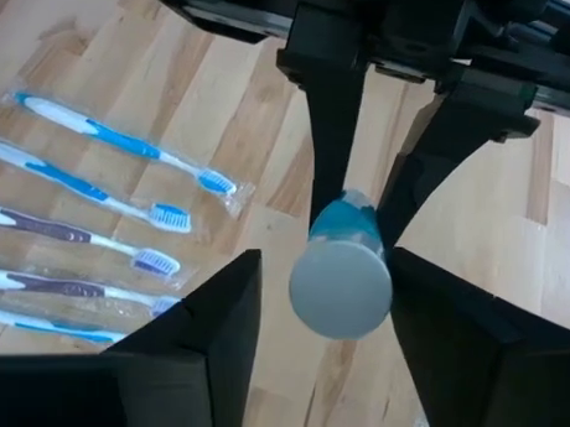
Q: the depth at the white cap?
A: 9.4cm
Q: Judging by the image, how wide do you think the white cap is?
A: 2.3cm
